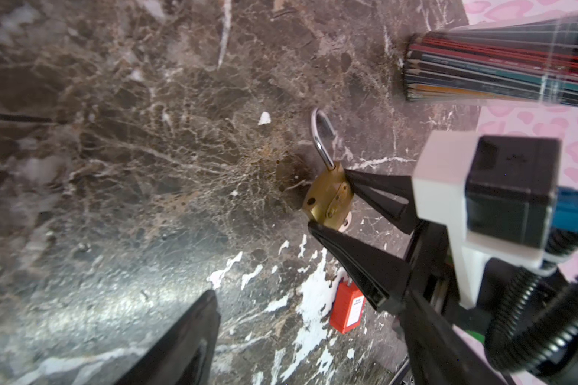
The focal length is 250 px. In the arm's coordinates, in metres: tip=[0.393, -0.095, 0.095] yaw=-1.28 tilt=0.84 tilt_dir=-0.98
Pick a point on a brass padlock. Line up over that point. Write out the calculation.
Brass padlock: at (324, 205)
Spot straight below the gripper: (199, 226)
Error right in the image: about 0.082 m
Error up in the image: about -0.005 m, ignoring height (the point only appears above the landing spot because of the viewpoint)
Image right, in the arm's axes = (cos(yaw), sin(yaw)) = (cos(-1.28), sin(-1.28)) = (0.287, -0.958)
Image up, in the arm's axes = (-sin(yaw), cos(yaw)) = (0.958, 0.287)
Move = error right * image right + error up * image up = 0.082 * (0.287, -0.958) + (-0.005) * (0.958, 0.287) = (0.019, -0.080) m
New position = tip + move = (0.393, -0.095) + (0.019, -0.080) = (0.412, -0.175) m
Length of the move = sqrt(0.019^2 + (-0.080)^2) = 0.082 m
Lined up to begin with (within 0.02 m)? 0.082 >= 0.02, so no
